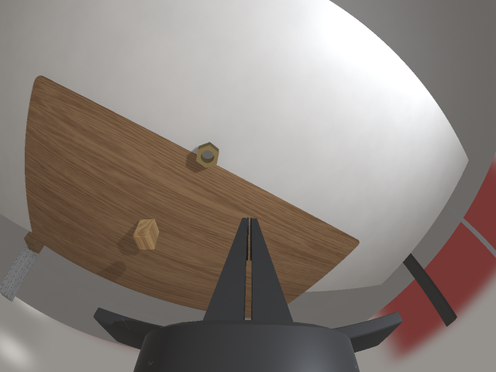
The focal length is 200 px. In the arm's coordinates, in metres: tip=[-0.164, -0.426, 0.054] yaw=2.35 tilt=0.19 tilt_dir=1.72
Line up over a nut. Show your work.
Nut: pixel (210, 160)
Where the gripper would land: (234, 156)
Gap right in the picture ≈ -0.031 m
Gap up in the picture ≈ 0.001 m
Picture right, in the arm's axes = (cos(yaw), sin(yaw)) = (cos(2.35), sin(2.35)) = (-0.703, 0.711)
Picture up, in the arm's axes = (-sin(yaw), cos(yaw)) = (-0.711, -0.703)
Move = gap right · picture right + gap up · picture up = -0.031 · (-0.703, 0.711) + 0.001 · (-0.711, -0.703) = (0.021, -0.023) m
Target = tip + move = (-0.164, -0.426) + (0.021, -0.023) = (-0.143, -0.449) m
Length of the move = √(0.021² + (-0.023)²) = 0.031 m
Already lined up (within 0.02 m)? 0.031 ≥ 0.02, so no
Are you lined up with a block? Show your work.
Block: pixel (146, 234)
Where the gripper would land: (234, 156)
Gap right in the picture ≈ -0.133 m
Gap up in the picture ≈ -0.091 m
Picture right, in the arm's axes = (cos(yaw), sin(yaw)) = (cos(2.35), sin(2.35)) = (-0.703, 0.711)
Picture up, in the arm's axes = (-sin(yaw), cos(yaw)) = (-0.711, -0.703)
Move = gap right · picture right + gap up · picture up = -0.133 · (-0.703, 0.711) + (-0.091) · (-0.711, -0.703) = (0.158, -0.031) m
Target = tip + move = (-0.164, -0.426) + (0.158, -0.031) = (-0.006, -0.457) m
Length of the move = √(0.158² + (-0.031)²) = 0.161 m
Lined up (within 0.02 m)? 0.161 ≥ 0.02, so no
